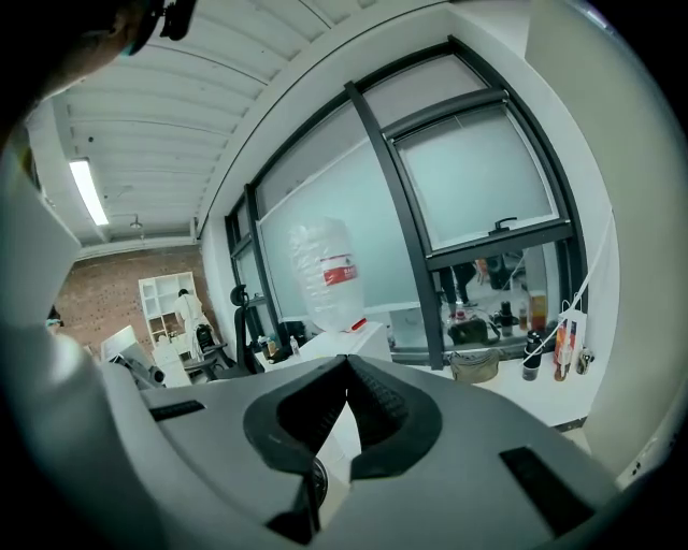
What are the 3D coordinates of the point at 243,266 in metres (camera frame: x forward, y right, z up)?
(2.202, -1.582, 0.120)

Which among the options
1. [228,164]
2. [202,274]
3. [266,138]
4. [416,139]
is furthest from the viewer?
[202,274]

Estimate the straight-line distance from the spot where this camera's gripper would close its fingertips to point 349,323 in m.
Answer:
0.54

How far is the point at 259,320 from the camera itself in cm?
237.6

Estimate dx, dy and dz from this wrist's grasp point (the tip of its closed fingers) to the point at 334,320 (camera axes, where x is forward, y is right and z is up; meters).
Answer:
(0.504, -0.045, -0.124)

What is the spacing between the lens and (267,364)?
5.122 ft

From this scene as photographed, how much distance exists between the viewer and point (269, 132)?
120.2 cm

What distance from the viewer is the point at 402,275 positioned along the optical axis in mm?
1014

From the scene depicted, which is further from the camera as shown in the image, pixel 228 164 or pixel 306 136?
pixel 228 164

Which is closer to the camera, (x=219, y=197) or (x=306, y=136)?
(x=306, y=136)

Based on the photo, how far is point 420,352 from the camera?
1.04 meters

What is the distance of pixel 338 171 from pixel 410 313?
47.23 inches

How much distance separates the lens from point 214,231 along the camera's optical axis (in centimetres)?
214.9

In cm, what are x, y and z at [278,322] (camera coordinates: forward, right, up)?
(180.9, -82.8, -57.3)

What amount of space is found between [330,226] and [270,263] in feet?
4.86

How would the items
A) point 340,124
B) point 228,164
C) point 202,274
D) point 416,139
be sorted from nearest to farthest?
point 416,139, point 340,124, point 228,164, point 202,274

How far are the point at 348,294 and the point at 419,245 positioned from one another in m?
0.53

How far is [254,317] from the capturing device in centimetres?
235.6

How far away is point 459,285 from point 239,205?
115.88 inches

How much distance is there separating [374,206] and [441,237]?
47.3 centimetres

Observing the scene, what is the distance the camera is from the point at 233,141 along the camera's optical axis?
128.2 cm

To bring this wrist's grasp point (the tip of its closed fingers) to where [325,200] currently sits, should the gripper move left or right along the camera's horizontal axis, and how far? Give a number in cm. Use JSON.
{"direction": "left", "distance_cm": 18.2}

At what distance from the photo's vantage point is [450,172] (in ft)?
2.48

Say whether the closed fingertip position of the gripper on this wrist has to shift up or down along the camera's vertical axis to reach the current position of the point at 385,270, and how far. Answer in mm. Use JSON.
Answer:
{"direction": "up", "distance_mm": 85}

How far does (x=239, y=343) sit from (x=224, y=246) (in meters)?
1.97

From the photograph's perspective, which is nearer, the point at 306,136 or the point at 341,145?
the point at 341,145

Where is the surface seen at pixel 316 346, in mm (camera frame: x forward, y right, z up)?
(626, -130, -293)
